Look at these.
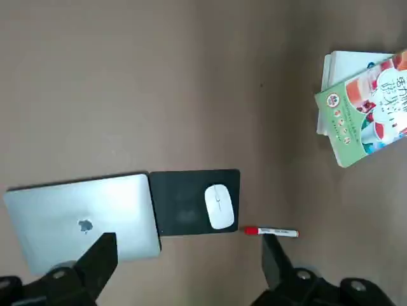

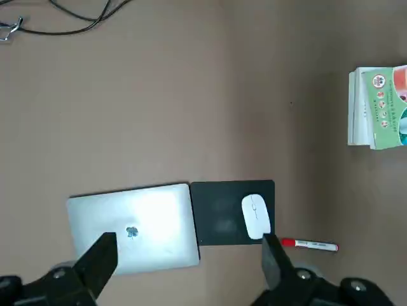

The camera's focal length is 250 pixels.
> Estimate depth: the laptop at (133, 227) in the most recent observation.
606 mm.
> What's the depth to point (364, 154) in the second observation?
601 mm.
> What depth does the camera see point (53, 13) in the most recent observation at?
568 mm.
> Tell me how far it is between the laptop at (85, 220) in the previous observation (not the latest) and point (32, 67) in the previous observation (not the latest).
330 mm.
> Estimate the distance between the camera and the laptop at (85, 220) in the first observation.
550 mm.
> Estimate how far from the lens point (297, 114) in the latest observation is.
592 mm.
